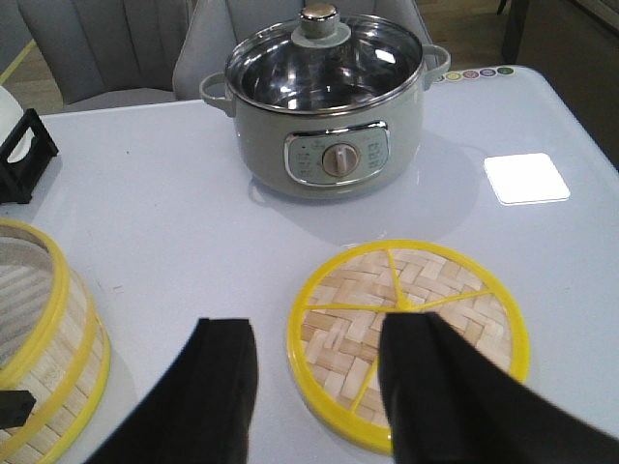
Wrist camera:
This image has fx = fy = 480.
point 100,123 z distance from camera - 79.3 centimeters
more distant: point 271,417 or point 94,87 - point 94,87
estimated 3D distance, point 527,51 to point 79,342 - 160.2 centimeters
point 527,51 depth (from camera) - 155.9 centimeters
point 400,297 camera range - 45.0 centimeters
